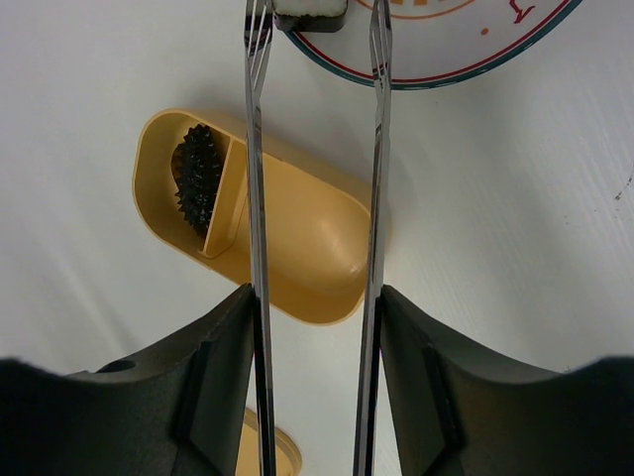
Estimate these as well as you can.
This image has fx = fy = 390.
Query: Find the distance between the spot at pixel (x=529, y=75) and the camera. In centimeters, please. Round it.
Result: I'd say 21 centimeters.
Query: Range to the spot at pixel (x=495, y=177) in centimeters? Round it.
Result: About 24 centimeters from the camera.
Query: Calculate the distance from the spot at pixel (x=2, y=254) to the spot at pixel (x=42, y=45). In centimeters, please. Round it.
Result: Roughly 26 centimeters in a straight line.
